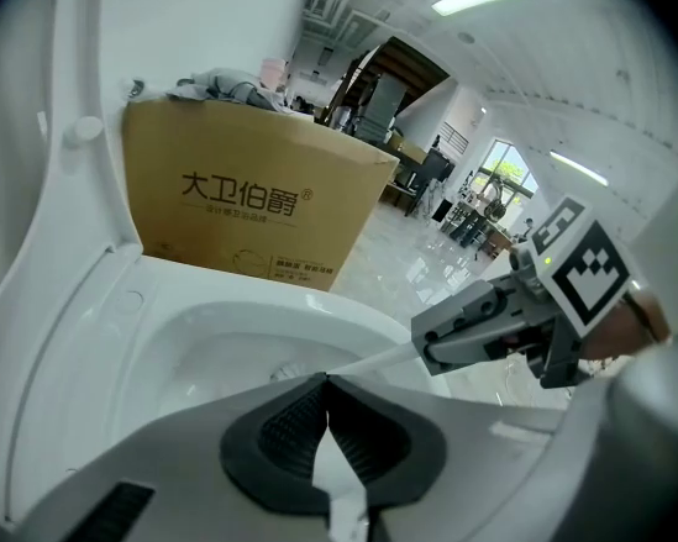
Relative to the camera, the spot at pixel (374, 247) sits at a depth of 162.8 cm.
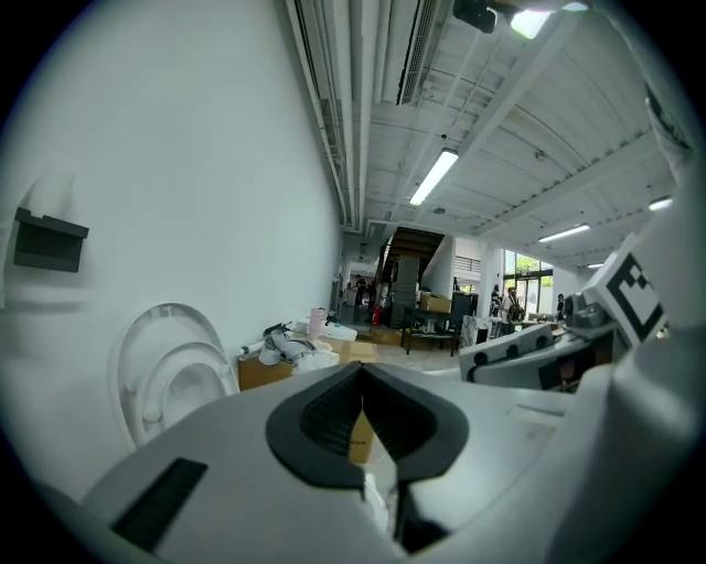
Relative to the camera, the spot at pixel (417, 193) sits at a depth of 222.8 cm.
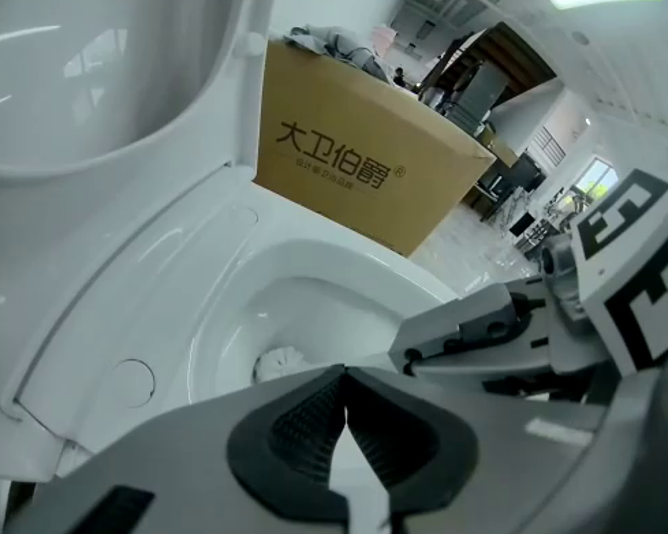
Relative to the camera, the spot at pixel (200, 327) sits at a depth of 15.2 cm.
